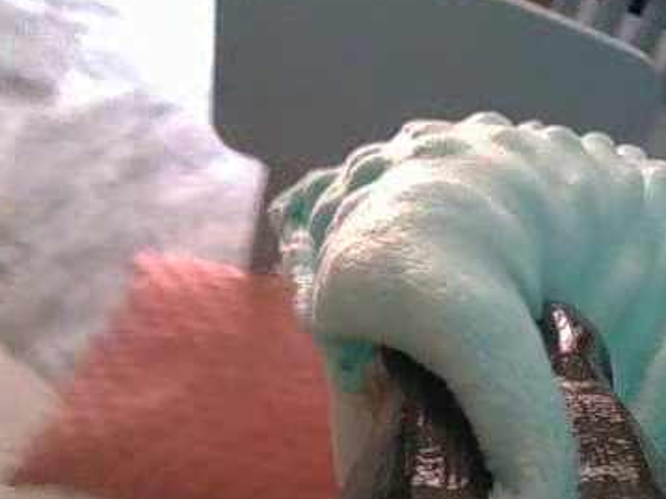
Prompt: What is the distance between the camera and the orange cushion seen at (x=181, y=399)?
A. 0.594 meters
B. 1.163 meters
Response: A. 0.594 meters

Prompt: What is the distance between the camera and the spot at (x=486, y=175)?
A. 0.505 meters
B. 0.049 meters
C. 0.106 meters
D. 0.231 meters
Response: C. 0.106 meters

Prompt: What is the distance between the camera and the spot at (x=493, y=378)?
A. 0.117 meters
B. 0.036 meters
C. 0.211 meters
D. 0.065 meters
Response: D. 0.065 meters

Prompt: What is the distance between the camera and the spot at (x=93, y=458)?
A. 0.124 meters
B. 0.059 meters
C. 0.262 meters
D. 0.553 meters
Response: D. 0.553 meters

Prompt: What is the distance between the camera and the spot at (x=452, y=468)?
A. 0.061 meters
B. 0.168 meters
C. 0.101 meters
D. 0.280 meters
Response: A. 0.061 meters

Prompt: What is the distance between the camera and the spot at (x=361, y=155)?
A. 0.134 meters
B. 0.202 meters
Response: A. 0.134 meters

